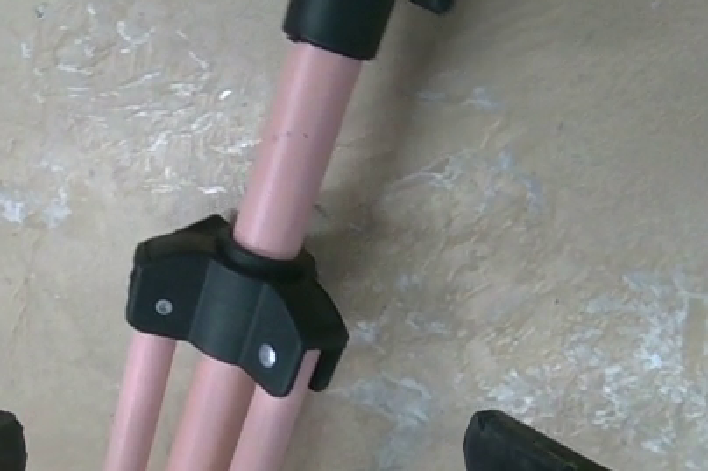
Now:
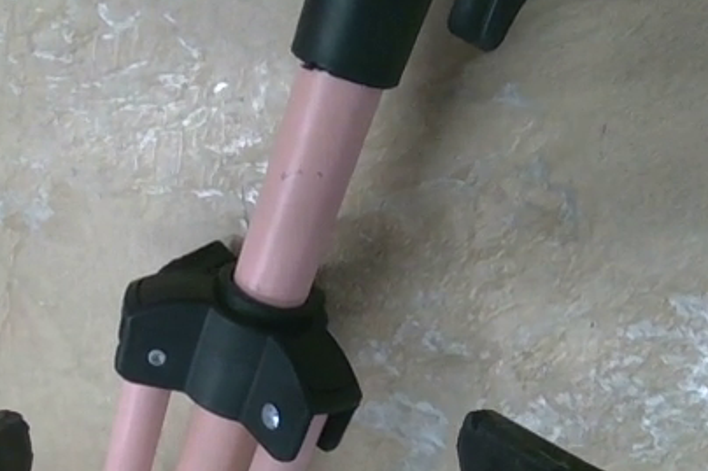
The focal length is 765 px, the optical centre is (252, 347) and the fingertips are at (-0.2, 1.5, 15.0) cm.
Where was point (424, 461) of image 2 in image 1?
[410, 435]
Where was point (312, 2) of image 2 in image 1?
out of view
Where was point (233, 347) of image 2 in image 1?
[233, 294]
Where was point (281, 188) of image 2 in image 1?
[274, 149]
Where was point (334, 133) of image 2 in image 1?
[319, 97]
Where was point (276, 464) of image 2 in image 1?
[271, 402]
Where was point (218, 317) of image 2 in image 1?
[219, 267]
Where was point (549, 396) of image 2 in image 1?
[520, 369]
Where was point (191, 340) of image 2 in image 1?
[195, 290]
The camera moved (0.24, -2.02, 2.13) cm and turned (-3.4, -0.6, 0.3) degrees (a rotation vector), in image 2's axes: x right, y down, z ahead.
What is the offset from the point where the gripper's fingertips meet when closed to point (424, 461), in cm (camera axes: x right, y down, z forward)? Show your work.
Same point in image 1: (410, 435)
Lens distortion: small
Without the rotation = (410, 435) rotated by (3.4, 0.6, -0.3) degrees = (418, 389)
Disparity in y = 389 − 461 = -72 px
Pixels from centre = 389 − 347 = 42 px
Depth = (focal length × move down − pixels from centre × move ahead) / disparity = (765 × (-2.02) − 42 × 2.13) / (-72) = (-1545.3 − 89.46) / (-72) = -1634.76 / (-72) = 22.7 cm
Right of the camera = (x − centre x) × depth / focal length = (424 − 252) × 22.7 / 765 = 5.1 cm
Down from the camera = (y − centre y) × depth / focal length = (461 − 347) × 22.7 / 765 = 3.4 cm
From the fingertips = (right, down, depth) − fingertips = (5.1, 3.4, 22.7) − (-0.2, 1.5, 15.0) = (5.3, 1.9, 7.7) cm
Would the fingertips close on that exact spot? no
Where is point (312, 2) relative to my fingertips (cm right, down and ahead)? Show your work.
Same point in image 1: out of view, so can't triangulate
Depth ≈ 14.7 cm
Right of the camera = (x − centre x) × depth / focal length = (312 − 252) × 14.7 / 765 = 1.2 cm
Down from the camera = (y − centre y) × depth / focal length = (2 − 347) × 14.7 / 765 = -6.6 cm
From the fingertips = (right, down, depth) − fingertips = (1.2, -6.6, 14.7) − (-0.2, 1.5, 15.0) = (1.4, -8.1, -0.3) cm
Would the fingertips close on that exact spot? no
